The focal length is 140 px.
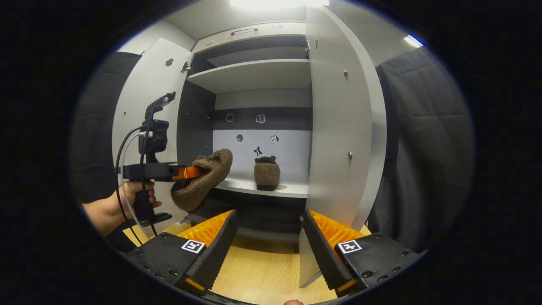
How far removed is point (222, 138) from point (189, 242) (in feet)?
2.13

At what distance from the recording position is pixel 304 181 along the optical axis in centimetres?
45.4

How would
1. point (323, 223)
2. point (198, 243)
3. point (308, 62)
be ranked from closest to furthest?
1. point (198, 243)
2. point (323, 223)
3. point (308, 62)

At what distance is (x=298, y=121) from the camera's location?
0.58 metres

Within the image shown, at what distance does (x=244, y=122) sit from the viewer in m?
0.63

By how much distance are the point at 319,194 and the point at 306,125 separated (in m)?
0.44

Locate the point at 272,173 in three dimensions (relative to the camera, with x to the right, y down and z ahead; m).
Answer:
(0.001, 0.055, 0.362)

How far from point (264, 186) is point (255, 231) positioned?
187 millimetres

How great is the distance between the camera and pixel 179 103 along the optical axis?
0.38 m

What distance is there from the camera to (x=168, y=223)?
31.5cm

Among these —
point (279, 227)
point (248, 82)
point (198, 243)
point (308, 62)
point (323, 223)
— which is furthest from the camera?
point (248, 82)

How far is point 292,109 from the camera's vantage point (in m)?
0.58

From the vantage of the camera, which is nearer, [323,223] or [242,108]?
[323,223]

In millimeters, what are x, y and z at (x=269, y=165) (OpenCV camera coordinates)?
(-6, 29, 364)

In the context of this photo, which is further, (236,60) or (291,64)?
(236,60)

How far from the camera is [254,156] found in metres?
0.64

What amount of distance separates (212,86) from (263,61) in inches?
11.72

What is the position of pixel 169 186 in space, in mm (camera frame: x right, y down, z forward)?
(-356, 119, 357)

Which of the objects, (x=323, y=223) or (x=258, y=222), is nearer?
(x=323, y=223)

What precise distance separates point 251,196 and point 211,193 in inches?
8.57

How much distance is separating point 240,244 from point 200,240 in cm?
47.8

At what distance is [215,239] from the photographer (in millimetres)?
80

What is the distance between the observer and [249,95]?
0.60m
